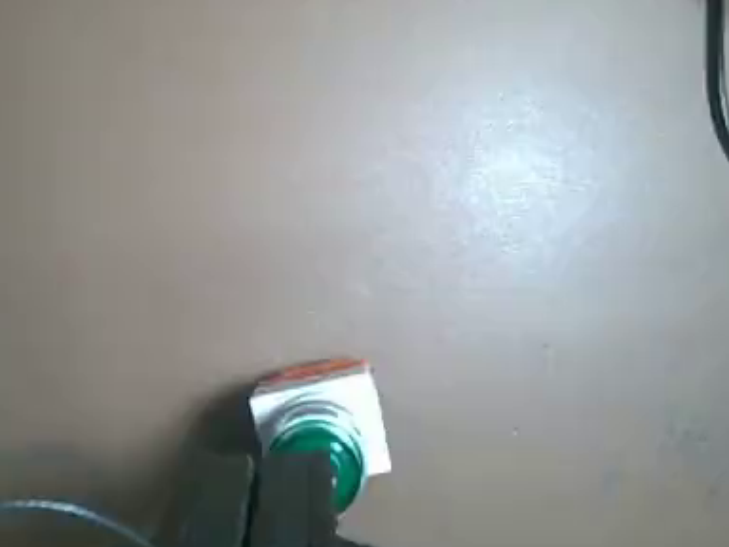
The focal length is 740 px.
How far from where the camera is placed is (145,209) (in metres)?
0.255

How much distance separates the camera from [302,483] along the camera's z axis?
5.21 inches

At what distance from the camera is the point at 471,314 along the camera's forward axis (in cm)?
26.2

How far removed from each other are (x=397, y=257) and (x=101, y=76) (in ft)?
0.399

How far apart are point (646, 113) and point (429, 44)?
0.255 feet

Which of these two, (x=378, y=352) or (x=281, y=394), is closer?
(x=281, y=394)

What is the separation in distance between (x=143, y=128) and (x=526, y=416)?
0.169 m

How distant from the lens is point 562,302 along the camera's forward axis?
26.3cm

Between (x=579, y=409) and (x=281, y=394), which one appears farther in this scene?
(x=579, y=409)

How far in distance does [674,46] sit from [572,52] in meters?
0.035

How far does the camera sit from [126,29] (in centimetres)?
24.8

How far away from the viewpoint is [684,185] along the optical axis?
0.855ft

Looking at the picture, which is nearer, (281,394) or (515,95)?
(281,394)

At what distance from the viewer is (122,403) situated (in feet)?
0.855

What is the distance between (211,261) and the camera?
257mm

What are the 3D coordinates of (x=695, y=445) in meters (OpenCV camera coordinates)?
(0.116, 0.061, 0.269)

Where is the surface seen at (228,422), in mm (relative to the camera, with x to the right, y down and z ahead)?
(-49, 54, 262)

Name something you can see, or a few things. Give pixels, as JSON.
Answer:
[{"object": "green button", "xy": [346, 470]}]
